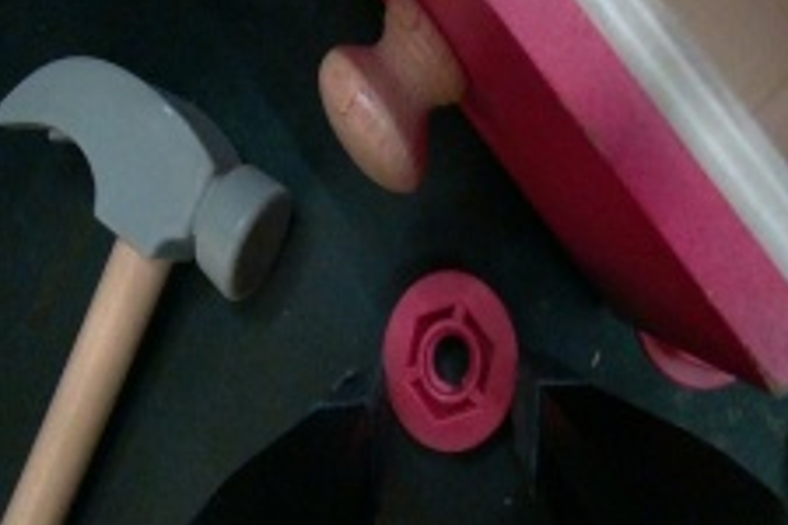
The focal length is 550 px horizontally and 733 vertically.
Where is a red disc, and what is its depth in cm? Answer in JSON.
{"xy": [450, 348], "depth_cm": 14.4}
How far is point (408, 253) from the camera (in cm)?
15.4
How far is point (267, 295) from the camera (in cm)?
16.0
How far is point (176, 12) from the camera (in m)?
0.162
